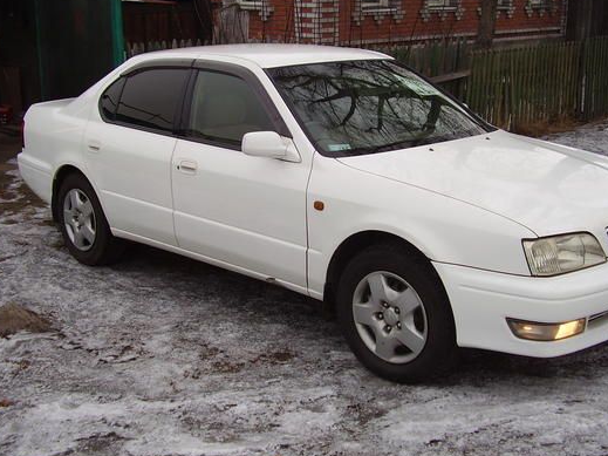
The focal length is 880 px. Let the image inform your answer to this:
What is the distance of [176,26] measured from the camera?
15268mm

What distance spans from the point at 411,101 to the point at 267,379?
2.01 meters

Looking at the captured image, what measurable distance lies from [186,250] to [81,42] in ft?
20.4

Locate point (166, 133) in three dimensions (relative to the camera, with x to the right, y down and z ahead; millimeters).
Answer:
(-878, -608, 5624)

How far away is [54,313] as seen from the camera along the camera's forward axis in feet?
18.3

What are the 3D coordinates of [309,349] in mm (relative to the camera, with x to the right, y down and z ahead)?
(34, 691, 4991)

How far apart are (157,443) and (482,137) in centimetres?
272

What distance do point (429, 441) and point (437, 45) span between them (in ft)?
24.8

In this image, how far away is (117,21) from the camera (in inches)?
406

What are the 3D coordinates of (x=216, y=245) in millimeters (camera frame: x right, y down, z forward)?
(-528, 105, 5286)

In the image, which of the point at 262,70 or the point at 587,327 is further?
the point at 262,70

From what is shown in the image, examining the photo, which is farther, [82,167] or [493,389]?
[82,167]

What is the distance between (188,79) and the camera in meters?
5.63

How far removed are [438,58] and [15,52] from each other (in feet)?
19.1

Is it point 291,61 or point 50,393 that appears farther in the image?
point 291,61

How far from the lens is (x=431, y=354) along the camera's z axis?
4.25 metres

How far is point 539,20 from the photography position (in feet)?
72.8

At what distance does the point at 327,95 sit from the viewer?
5.17 meters

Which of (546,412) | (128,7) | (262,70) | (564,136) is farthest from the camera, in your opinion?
(128,7)

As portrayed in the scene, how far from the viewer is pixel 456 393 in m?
4.32

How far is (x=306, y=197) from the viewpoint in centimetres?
470

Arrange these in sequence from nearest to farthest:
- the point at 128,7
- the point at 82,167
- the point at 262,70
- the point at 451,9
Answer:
the point at 262,70, the point at 82,167, the point at 128,7, the point at 451,9

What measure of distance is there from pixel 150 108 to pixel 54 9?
20.4 feet
